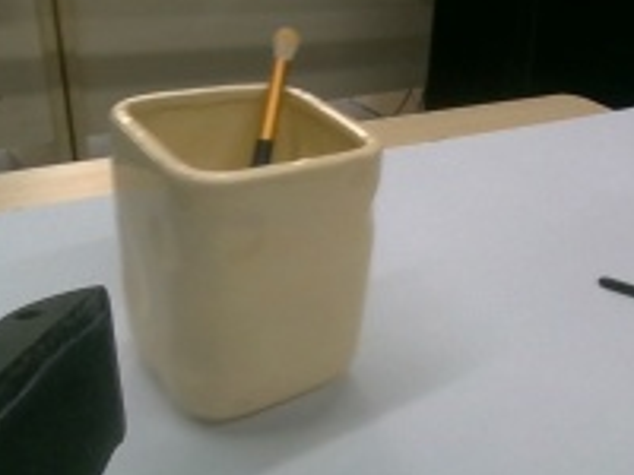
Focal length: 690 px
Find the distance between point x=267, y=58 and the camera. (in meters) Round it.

1.71 meters

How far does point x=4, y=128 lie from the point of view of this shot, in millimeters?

1429 millimeters

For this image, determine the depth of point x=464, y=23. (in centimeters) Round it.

146 centimeters

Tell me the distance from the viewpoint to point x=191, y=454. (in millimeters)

261 millimeters

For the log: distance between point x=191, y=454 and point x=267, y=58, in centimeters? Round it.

154 centimeters

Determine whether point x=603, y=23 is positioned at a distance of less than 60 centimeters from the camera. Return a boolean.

False

